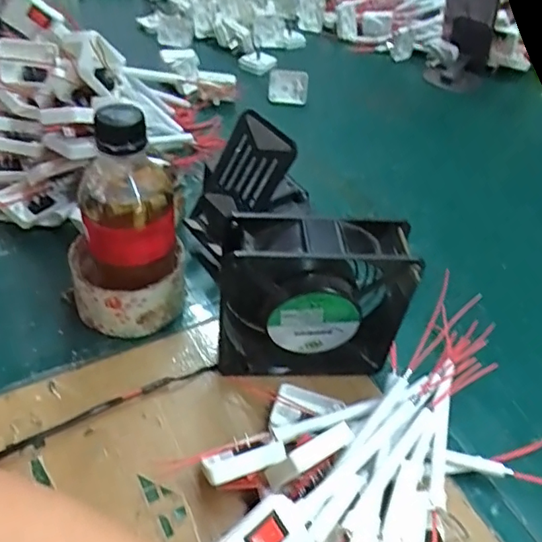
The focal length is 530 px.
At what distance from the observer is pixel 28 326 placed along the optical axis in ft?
1.291

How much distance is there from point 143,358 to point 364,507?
18.4 cm

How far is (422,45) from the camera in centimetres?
79.9

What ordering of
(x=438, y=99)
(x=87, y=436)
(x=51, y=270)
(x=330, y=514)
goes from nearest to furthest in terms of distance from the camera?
(x=330, y=514) → (x=87, y=436) → (x=51, y=270) → (x=438, y=99)

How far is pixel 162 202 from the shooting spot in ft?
1.114

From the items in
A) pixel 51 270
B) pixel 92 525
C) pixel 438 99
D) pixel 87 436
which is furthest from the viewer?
pixel 438 99

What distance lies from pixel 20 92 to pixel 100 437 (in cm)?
31.1

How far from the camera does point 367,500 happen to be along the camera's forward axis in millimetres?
288

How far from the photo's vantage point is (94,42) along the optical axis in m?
0.406

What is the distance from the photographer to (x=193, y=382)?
14.73 inches

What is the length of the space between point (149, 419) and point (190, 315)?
0.094m

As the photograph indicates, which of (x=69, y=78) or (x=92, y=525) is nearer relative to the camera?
(x=92, y=525)

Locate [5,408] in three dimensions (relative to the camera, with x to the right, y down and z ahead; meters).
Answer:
(-0.171, 0.089, 0.341)

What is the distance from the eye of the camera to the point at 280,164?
0.401 meters

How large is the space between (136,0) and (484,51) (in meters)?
0.586

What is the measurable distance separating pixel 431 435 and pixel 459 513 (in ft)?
0.154

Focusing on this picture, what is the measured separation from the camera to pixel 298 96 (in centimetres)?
67.8

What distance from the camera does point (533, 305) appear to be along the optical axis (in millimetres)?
460

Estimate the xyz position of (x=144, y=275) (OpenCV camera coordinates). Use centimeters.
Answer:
(-8.8, 0.3, 36.6)

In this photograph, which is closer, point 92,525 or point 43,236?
point 92,525

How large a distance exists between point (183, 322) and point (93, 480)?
135 mm

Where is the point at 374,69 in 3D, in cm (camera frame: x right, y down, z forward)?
(15.2, -29.6, 77.6)
